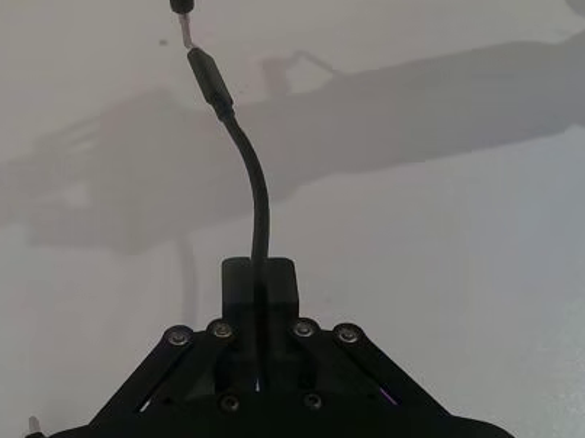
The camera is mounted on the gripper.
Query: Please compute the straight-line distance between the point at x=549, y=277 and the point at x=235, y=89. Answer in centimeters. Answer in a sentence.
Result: The straight-line distance between the point at x=549, y=277 and the point at x=235, y=89 is 18 cm.
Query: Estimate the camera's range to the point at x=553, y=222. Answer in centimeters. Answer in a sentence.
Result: Looking through the camera, the point at x=553, y=222 is about 25 cm away.
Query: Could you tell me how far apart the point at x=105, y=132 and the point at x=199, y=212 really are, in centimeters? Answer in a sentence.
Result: The estimated distance from the point at x=199, y=212 to the point at x=105, y=132 is 8 cm.
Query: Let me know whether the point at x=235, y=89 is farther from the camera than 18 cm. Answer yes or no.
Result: yes
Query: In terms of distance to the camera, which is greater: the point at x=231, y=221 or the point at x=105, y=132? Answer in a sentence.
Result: Looking at the point at x=231, y=221 and the point at x=105, y=132, the one further back is the point at x=105, y=132.
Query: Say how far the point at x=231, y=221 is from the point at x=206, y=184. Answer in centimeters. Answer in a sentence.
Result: The direct distance between the point at x=231, y=221 and the point at x=206, y=184 works out to 3 cm.
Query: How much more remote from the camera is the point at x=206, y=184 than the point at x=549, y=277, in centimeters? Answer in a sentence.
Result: The offset in depth of the point at x=206, y=184 relative to the point at x=549, y=277 is 4 cm.
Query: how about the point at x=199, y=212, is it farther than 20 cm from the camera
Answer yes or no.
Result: yes
